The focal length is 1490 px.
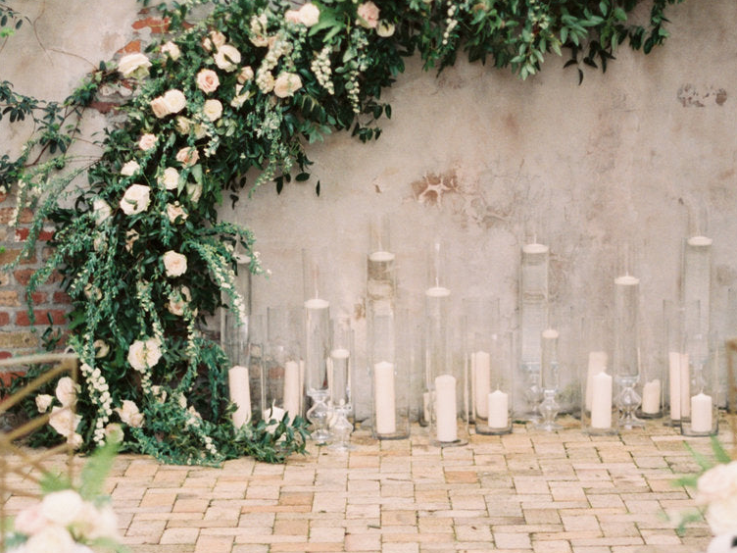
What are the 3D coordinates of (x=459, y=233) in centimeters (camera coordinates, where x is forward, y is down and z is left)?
(668, -19, -41)

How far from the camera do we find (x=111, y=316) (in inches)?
243

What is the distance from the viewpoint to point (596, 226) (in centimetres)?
668

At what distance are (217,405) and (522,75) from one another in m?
1.90

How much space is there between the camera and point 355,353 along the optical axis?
6.68m

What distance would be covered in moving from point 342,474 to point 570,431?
3.67ft

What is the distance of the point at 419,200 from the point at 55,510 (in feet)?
11.8

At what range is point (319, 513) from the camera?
5391 mm

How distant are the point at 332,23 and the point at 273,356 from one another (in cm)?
144

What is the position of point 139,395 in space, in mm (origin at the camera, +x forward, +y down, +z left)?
(6297, 491, 943)

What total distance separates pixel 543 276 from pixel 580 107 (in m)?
0.78

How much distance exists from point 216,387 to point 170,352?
0.87ft

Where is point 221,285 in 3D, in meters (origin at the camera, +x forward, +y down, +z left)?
(6.10, 0.04, 0.59)

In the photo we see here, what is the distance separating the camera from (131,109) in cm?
629

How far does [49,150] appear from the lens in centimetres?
659

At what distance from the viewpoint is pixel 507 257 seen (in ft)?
22.0

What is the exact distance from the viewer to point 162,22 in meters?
6.53

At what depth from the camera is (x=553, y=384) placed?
21.1ft
